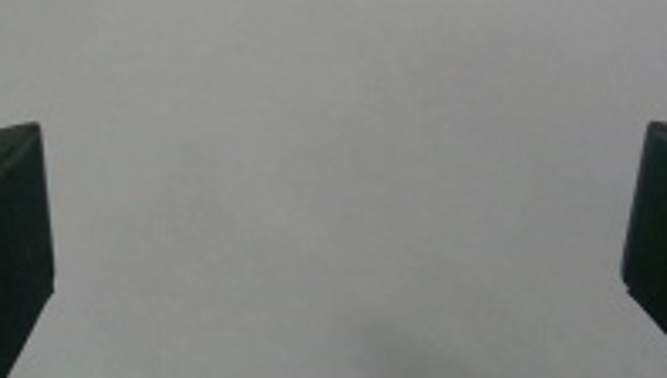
How far off is point column 190, row 366 from point column 156, row 224 (millimeters)? Number only. 35
Point column 318, row 153 is how far from the camera (millimeters)? Number only. 179
Any idea how far point column 21, row 160 is from point column 160, row 183 (millimeters)? Number only. 90
Let me check the distance from point column 661, row 140 to point column 611, row 345. Give it in millimeters. Number only. 70
